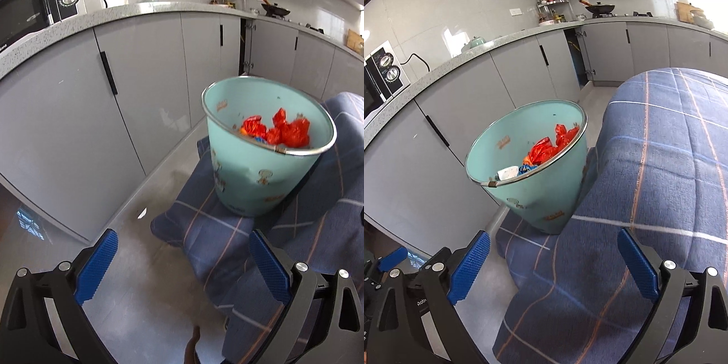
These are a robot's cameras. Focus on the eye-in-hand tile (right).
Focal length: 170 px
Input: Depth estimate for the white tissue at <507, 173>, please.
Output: 32.9 centimetres
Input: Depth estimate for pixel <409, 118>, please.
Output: 40.6 centimetres
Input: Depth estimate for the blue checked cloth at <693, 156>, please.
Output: 12.4 centimetres
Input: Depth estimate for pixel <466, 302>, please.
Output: 65.1 centimetres
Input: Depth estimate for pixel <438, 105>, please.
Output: 48.5 centimetres
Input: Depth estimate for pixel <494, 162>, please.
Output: 35.4 centimetres
